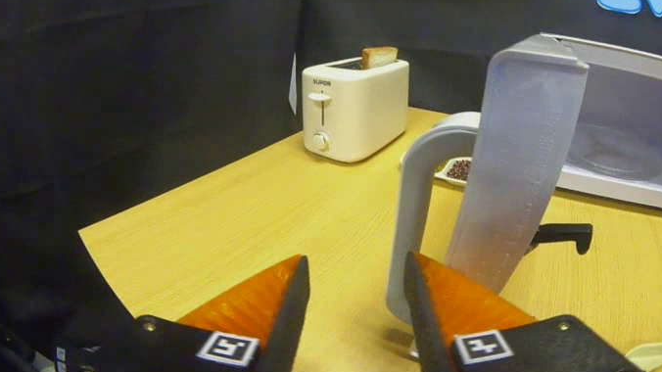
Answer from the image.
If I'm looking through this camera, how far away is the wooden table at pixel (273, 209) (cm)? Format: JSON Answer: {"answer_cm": 42.4}
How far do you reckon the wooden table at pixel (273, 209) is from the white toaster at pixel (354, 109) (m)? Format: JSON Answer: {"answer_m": 0.204}
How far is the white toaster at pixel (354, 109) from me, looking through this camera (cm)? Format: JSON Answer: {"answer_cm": 46.1}
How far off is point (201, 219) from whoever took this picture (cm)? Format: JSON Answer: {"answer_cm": 40.0}
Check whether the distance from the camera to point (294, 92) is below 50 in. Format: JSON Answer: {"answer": true}
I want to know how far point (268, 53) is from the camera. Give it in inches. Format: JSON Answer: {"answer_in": 32.4}
